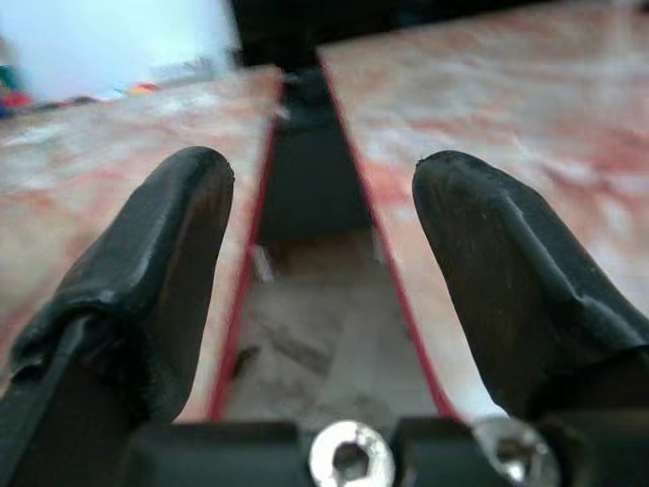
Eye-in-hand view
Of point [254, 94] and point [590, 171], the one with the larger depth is point [254, 94].
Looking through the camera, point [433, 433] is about 5 cm away.
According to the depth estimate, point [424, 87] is 51 cm from the camera.
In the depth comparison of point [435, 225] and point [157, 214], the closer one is point [157, 214].
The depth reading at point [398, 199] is 28 cm.
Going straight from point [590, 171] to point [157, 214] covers 29 cm.
